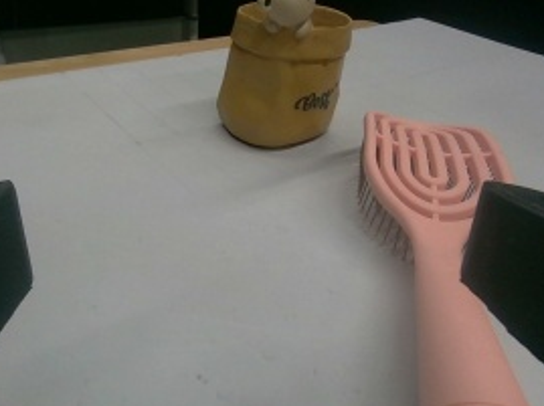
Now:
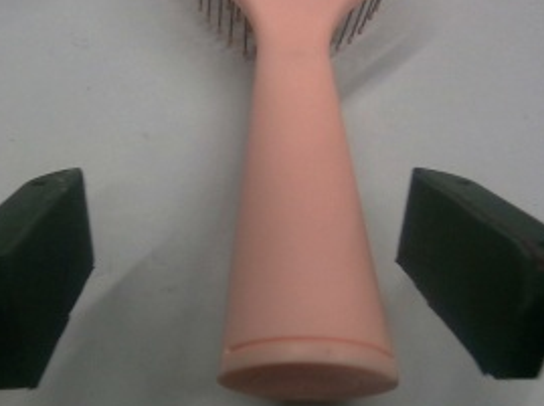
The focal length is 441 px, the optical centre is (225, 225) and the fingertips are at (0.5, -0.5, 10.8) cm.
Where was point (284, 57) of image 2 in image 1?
[435, 256]
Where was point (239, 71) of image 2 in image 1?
[389, 262]
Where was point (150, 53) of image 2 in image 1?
[328, 241]
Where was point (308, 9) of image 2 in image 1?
[446, 232]
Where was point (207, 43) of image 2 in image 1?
[365, 241]
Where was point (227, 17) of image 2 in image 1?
[381, 227]
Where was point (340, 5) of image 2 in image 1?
[466, 232]
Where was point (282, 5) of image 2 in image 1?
[429, 227]
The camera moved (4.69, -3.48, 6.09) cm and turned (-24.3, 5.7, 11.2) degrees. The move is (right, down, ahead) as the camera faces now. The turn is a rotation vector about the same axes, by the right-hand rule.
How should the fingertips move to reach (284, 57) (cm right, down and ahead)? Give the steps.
In image 1: (435, 256)
Lens distortion: small
With the camera's turn undone = (435, 256) rotated by (24.3, -5.7, -11.2) degrees = (381, 26)
Parallax in x = 381 − 284 = 97 px
Pixels from centre = 381 − 225 = 156 px
Depth = (focal length × move right − pixels from centre × move ahead) / parallax = (441 × 4.69 − 156 × 6.09) / 97 = (2068.29 − 950.04) / 97 = 1118.25 / 97 = 11.5 cm
Right of the camera = (x − centre x) × depth / focal length = (284 − 225) × 11.5 / 441 = 1.5 cm
Down from the camera = (y − centre y) × depth / focal length = (57 − 225) × 11.5 / 441 = -4.4 cm
From the fingertips = (right, down, depth) − fingertips = (1.5, -4.4, 11.5) − (0.5, -0.5, 10.8) = (1.0, -3.9, 0.7) cm
If I closed now, would that point be between the fingertips? no
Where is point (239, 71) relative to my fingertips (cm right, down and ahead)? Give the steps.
In image 1: (389, 262)
Lens distortion: small
With the camera's turn undone = (389, 262) rotated by (24.3, -5.7, -11.2) degrees = (335, 41)
Parallax in x = 335 − 239 = 96 px
Pixels from centre = 335 − 225 = 110 px
Depth = (focal length × move right − pixels from centre × move ahead) / parallax = (441 × 4.69 − 110 × 6.09) / 96 = (2068.29 − 669.9) / 96 = 1398.39 / 96 = 14.6 cm
Right of the camera = (x − centre x) × depth / focal length = (239 − 225) × 14.6 / 441 = 0.5 cm
Down from the camera = (y − centre y) × depth / focal length = (71 − 225) × 14.6 / 441 = -5.1 cm
From the fingertips = (right, down, depth) − fingertips = (0.5, -5.1, 14.6) − (0.5, -0.5, 10.8) = (0.0, -4.6, 3.8) cm
If I closed now, would that point be between the fingertips? no
